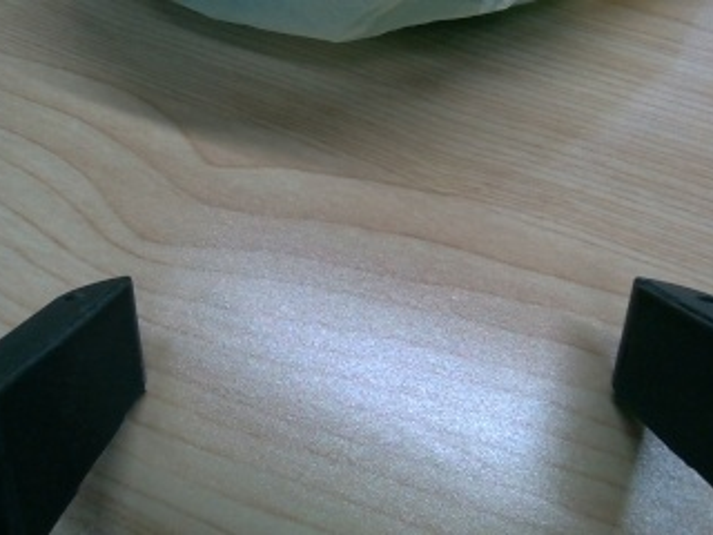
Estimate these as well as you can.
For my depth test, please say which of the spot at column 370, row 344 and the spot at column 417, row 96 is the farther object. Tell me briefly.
Probably the spot at column 417, row 96.
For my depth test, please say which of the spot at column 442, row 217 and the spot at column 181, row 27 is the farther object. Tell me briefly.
Probably the spot at column 181, row 27.
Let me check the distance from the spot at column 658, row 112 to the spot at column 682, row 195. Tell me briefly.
Roughly 2.6 cm.
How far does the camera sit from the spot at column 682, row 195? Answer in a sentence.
I'd say 12.3 cm.
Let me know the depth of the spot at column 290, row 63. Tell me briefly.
Depth: 13.8 cm.
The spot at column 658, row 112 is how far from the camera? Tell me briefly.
About 13.3 cm from the camera.
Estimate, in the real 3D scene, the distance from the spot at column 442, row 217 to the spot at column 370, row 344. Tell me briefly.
3.6 cm or so.
